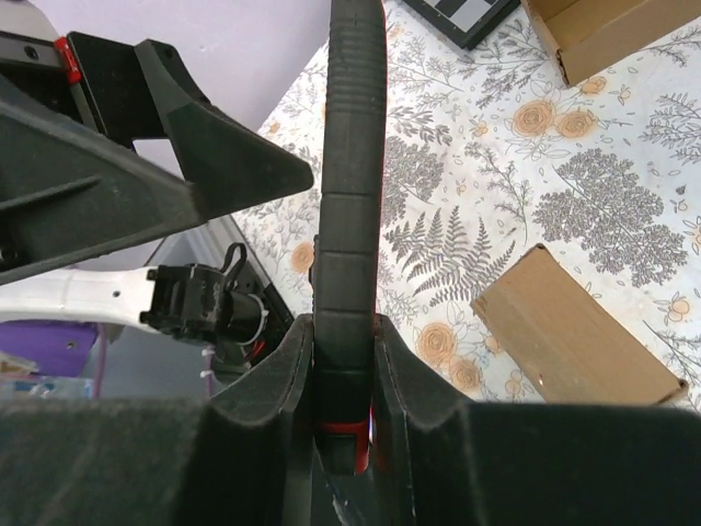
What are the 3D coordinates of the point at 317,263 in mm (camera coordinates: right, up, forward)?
(-9, 1, 116)

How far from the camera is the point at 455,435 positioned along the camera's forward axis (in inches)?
1.41

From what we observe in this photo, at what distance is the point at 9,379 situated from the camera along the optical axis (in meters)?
0.672

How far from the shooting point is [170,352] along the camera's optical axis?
664mm

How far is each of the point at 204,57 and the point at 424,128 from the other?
35.8 centimetres

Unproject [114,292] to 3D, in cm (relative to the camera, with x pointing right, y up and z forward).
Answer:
(-24.6, -2.5, 44.5)

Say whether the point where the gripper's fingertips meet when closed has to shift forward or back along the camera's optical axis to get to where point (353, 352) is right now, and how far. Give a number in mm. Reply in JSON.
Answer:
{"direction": "back", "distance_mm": 35}

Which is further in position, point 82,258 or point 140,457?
point 82,258

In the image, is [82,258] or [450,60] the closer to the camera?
[82,258]

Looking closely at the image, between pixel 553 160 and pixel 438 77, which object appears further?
pixel 438 77

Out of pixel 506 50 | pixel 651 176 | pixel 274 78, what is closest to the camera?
pixel 651 176

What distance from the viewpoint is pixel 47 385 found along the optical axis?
0.716 metres

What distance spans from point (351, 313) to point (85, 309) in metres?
0.425

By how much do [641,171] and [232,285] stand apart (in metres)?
0.478

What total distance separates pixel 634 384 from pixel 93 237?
26.2 cm

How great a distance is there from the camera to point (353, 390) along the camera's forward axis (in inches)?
4.54

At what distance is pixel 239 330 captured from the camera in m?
0.509

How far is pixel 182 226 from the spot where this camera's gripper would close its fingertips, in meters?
0.062

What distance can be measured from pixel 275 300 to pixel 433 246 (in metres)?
0.221

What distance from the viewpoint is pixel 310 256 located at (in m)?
0.539

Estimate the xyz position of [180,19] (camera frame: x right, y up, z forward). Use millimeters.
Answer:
(-231, 337, 577)

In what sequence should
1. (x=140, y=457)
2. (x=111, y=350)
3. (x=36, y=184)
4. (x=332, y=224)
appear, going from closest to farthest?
(x=140, y=457) → (x=332, y=224) → (x=36, y=184) → (x=111, y=350)

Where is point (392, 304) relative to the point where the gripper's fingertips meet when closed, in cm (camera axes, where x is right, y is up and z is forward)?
(4.5, -1.9, 30.1)

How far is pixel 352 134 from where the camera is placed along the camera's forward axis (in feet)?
0.372

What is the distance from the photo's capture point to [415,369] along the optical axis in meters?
0.093

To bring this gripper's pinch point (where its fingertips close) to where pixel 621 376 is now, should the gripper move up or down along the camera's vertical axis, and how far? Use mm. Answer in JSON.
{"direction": "down", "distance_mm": 40}

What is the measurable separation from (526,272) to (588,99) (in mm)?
218
